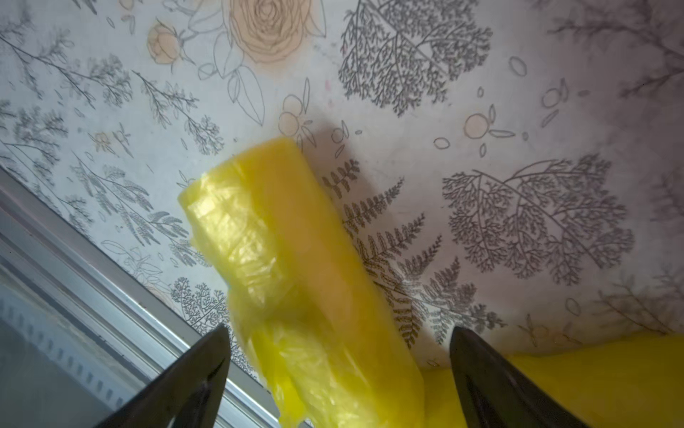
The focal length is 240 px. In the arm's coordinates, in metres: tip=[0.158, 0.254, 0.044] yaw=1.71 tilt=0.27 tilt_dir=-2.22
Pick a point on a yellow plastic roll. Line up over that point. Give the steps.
Yellow plastic roll: pixel (321, 342)
Going straight down, the gripper lands at: (338, 346)
Offset right in the picture ≈ -0.005 m
Offset up in the picture ≈ 0.008 m
Picture right, in the arm's axes = (cos(yaw), sin(yaw)) = (cos(1.71), sin(1.71)) = (-0.139, 0.990)
Picture up, in the arm's axes = (-sin(yaw), cos(yaw)) = (-0.990, -0.139)
Move = offset right · picture right + offset up · picture up = -0.005 · (-0.139, 0.990) + 0.008 · (-0.990, -0.139) = (-0.007, -0.006) m
Target = tip + move = (0.158, 0.254) + (-0.007, -0.006) = (0.151, 0.248) m
Length of the move = √((-0.007)² + (-0.006)²) = 0.009 m
Lined up before the move (within 0.02 m)? 0.009 < 0.02, so yes
